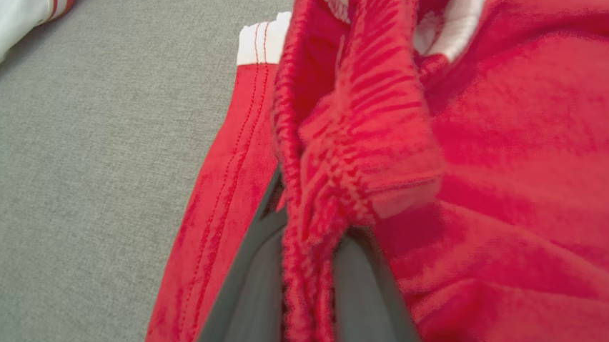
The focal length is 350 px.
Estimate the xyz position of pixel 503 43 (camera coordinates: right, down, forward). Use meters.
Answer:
(0.075, -0.048, 0.130)

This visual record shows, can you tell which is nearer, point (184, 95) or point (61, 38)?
point (184, 95)

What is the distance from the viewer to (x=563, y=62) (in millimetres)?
123

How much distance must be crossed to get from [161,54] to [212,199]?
0.131m

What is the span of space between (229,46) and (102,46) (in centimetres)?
11.5

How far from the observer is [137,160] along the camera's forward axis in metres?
0.188

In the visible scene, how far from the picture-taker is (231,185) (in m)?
0.135

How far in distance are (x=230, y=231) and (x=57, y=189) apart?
14.1cm

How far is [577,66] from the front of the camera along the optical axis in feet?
0.397

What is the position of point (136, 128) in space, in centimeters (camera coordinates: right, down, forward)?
(-9.7, -2.4, 19.7)

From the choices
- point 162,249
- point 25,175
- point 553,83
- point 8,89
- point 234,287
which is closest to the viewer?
point 234,287

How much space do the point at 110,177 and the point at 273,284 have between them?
0.522 feet

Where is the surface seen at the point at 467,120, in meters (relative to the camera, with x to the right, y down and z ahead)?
(0.059, -0.018, 0.126)

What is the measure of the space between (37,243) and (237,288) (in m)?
0.190

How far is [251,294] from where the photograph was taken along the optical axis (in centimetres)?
6.5

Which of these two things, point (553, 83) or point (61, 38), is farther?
point (61, 38)

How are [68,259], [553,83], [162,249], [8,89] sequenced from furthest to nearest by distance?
[8,89] → [68,259] → [162,249] → [553,83]

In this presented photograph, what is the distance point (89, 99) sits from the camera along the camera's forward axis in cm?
22.3

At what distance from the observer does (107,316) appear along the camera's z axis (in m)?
0.162

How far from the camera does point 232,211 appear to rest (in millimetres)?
131

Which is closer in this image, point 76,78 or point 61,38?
point 76,78

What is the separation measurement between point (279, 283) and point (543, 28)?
0.132 m

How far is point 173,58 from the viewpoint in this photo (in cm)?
21.2
